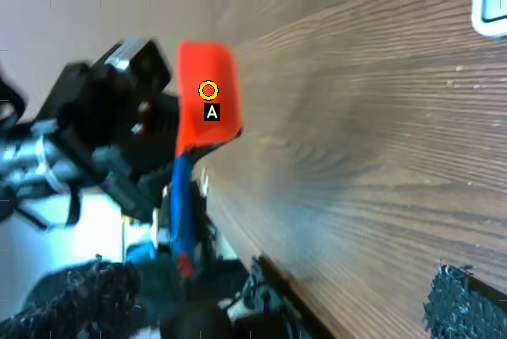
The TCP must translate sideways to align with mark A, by 44 mm left.
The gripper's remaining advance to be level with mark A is 99 mm.
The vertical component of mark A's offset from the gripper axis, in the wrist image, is 40 mm up.
